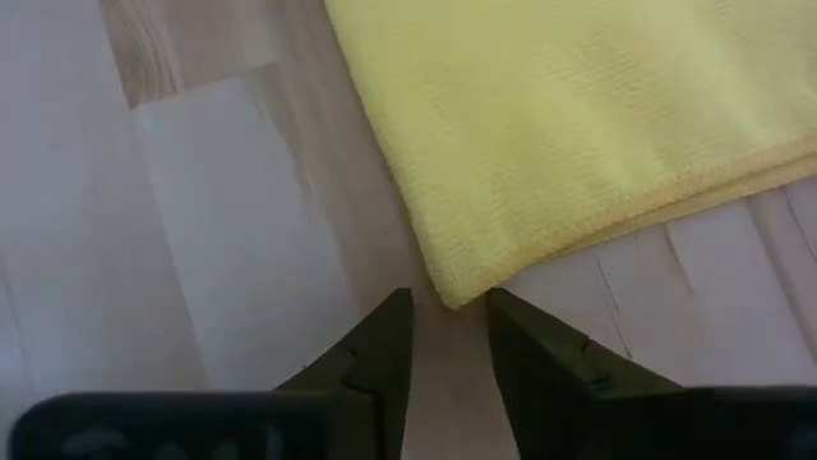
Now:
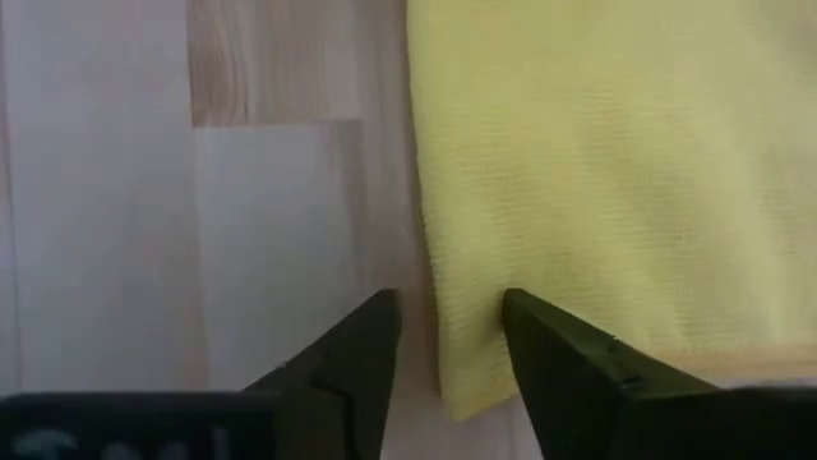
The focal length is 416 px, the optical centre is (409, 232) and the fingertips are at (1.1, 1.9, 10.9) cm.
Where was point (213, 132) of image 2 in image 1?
[149, 107]
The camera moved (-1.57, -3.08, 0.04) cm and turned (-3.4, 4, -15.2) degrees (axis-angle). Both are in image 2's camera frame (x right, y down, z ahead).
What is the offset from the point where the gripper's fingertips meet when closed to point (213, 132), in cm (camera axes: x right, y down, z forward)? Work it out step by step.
Match in image 1: (149, 107)
Lens distortion: small
Corrected for the turn = (149, 107) rotated by (3.4, -4, 15.2) degrees = (149, 0)
Shift in y = 0 - 132 = -132 px
Pixels from centre = 0 - 232 = -232 px
Depth = (focal length * move down - pixels from centre * move ahead) / shift = (416 * (-3.08) - (-232) * 0.04) / (-132) = (-1281.28 - (-9.28)) / (-132) = -1272 / (-132) = 9.6 cm
Right of the camera = (x - centre x) * depth / focal length = (213 - 409) * 9.6 / 416 = -4.5 cm
Down from the camera = (y - centre y) * depth / focal length = (132 - 232) * 9.6 / 416 = -2.3 cm
Offset = (right, down, depth) - fingertips = (-4.5, -2.3, 9.6) - (1.1, 1.9, 10.9) = (-5.6, -4.2, -1.3) cm
If I closed now, would that point be between the fingertips? no
